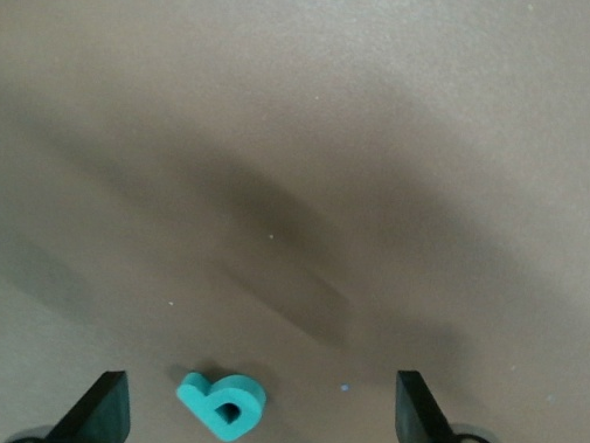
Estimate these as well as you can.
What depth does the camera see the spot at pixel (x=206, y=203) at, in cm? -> 16.0 cm.
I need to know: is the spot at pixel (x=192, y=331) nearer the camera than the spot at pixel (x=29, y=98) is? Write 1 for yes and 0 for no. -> 0
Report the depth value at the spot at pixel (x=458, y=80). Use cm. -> 13.9 cm.
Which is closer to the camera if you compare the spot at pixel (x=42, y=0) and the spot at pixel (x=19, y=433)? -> The spot at pixel (x=42, y=0).
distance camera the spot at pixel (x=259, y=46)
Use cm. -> 14.1 cm.
